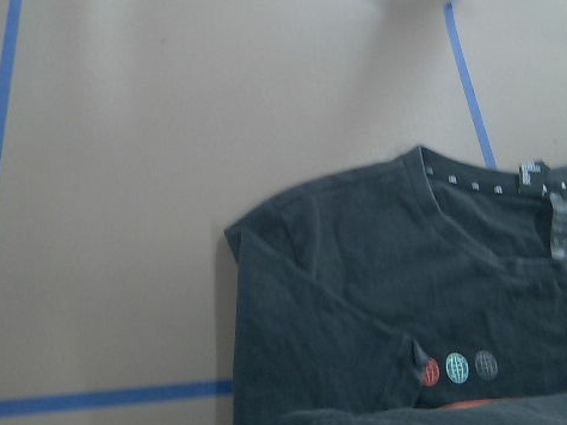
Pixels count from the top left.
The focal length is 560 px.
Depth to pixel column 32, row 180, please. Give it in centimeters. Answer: about 41.0 cm
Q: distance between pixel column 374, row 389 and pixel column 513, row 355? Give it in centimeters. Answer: about 11.2 cm
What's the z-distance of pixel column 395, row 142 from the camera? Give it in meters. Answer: about 0.474 m
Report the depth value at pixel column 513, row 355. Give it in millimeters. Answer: about 404 mm
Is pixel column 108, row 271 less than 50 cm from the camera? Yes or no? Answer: yes
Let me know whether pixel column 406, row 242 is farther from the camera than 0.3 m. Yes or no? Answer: yes
